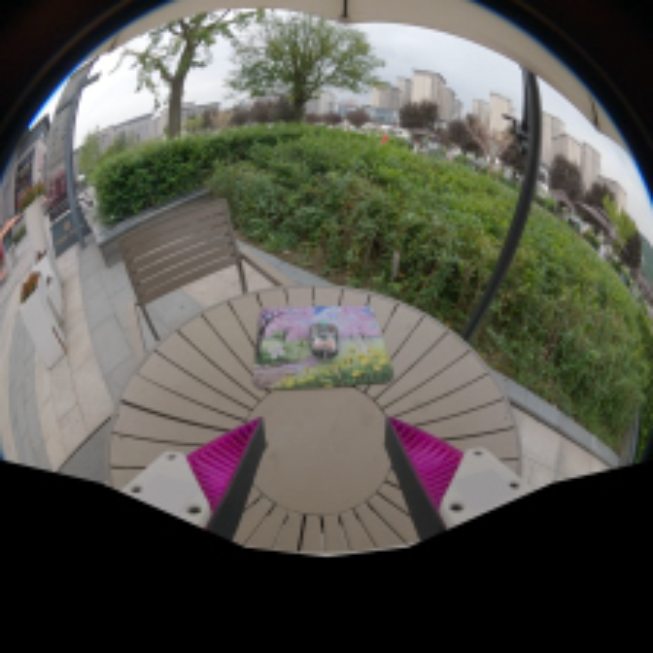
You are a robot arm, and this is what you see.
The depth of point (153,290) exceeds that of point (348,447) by 45.2 centimeters.
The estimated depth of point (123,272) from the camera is 200.6 centimeters.
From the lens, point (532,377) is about 138.0 centimeters away.
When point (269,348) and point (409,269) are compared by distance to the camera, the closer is point (269,348).
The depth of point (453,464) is 8.9 centimeters.
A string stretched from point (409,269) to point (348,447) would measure 155.9 centimeters.
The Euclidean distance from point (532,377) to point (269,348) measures 187.0 centimeters.
